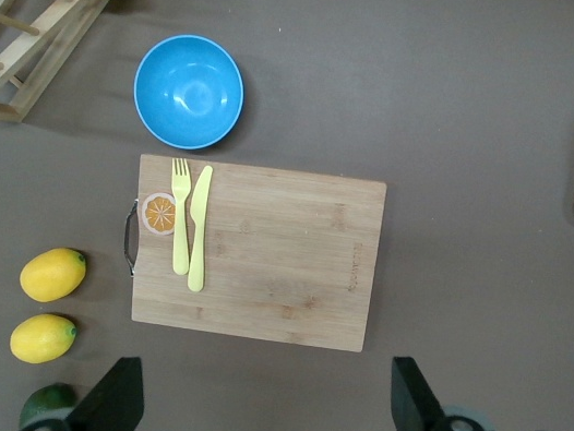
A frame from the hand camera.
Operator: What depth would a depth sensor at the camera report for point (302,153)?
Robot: 564 mm
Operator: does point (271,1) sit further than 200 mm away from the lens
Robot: yes
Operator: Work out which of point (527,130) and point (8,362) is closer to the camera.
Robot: point (527,130)
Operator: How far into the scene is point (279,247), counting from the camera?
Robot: 571 mm
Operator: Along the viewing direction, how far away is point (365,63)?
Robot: 540 mm
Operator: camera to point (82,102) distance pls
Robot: 578 mm
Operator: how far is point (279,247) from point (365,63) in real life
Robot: 265 mm
